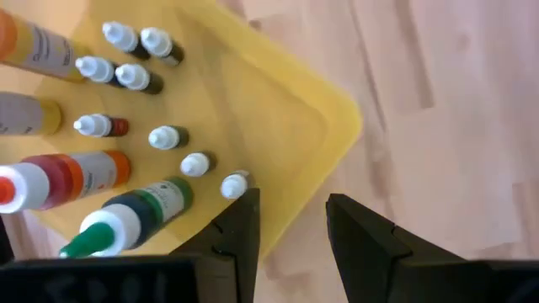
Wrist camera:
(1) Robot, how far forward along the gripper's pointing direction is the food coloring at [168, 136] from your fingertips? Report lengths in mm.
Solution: Roughly 96 millimeters ahead of the tips.
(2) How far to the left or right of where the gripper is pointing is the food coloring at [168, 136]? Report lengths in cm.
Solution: That's 8.6 centimeters to the left.
